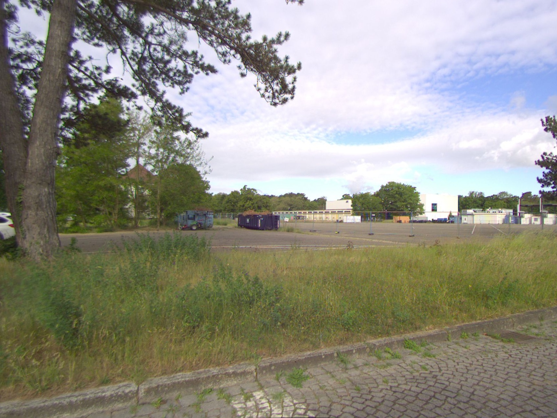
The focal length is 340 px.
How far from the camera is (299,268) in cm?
767

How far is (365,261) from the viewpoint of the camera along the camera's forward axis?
334 inches

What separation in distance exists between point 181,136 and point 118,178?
20.7ft

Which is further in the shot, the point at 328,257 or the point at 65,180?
the point at 65,180

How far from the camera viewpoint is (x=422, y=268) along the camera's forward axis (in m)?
7.62

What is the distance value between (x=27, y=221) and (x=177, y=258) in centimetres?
331

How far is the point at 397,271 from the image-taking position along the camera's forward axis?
7227 millimetres

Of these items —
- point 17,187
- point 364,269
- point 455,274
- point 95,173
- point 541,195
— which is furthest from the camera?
point 541,195

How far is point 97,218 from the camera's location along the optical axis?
24644 millimetres

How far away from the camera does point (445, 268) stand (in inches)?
291

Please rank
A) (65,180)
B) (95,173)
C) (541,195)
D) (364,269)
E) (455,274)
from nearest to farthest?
(455,274) < (364,269) < (65,180) < (95,173) < (541,195)

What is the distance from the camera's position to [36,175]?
7.96m

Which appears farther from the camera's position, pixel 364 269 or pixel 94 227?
pixel 94 227

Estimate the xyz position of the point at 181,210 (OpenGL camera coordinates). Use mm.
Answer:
(-8790, -111, -31979)

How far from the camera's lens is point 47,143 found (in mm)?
8273

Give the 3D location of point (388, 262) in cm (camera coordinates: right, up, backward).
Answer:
(260, -122, -793)

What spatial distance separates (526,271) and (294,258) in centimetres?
519

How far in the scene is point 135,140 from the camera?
29917 millimetres

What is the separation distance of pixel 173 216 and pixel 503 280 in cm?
3086

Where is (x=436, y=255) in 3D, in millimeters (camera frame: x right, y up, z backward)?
(4487, -1277, -9432)

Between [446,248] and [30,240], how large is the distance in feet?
34.6

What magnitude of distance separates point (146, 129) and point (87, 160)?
5927 mm

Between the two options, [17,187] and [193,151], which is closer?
[17,187]
